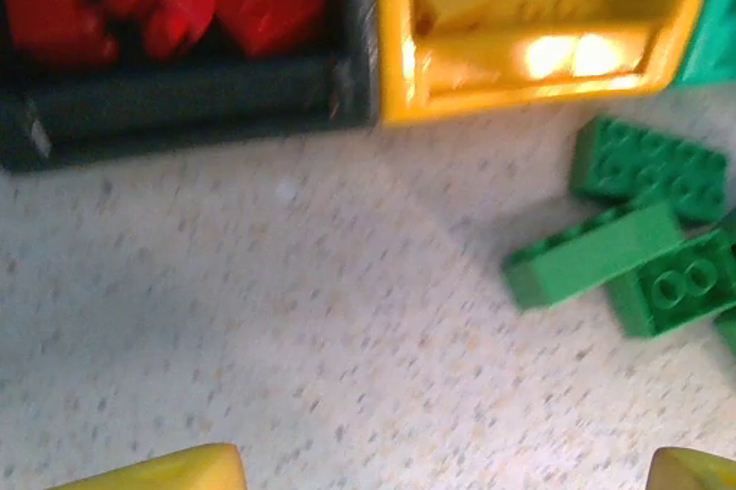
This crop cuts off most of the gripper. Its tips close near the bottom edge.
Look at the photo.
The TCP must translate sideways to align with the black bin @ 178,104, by 8.5 centimeters left.
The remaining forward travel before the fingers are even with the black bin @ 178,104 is 11.3 centimeters.
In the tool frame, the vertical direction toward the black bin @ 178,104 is up.
